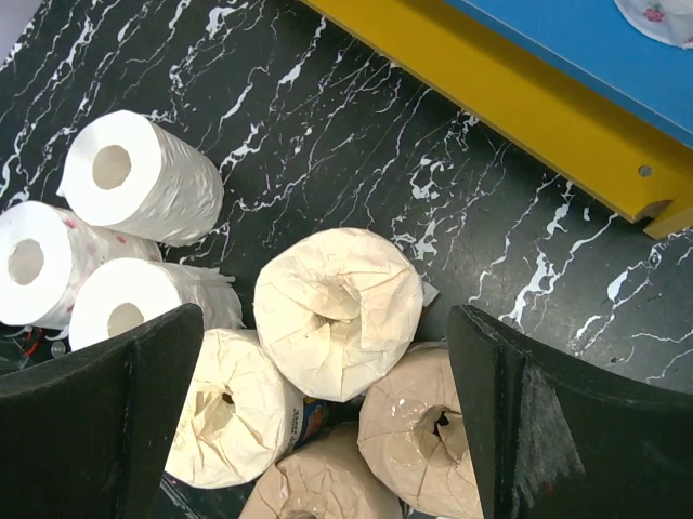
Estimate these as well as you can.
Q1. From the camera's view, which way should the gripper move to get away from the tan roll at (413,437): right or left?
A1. left

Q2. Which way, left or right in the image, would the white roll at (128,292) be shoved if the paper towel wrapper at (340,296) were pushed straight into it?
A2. left

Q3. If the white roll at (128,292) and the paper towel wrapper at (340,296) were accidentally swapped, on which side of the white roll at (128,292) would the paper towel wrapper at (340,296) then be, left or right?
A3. left

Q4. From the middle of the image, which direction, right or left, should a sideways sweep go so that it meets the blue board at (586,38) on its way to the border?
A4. right

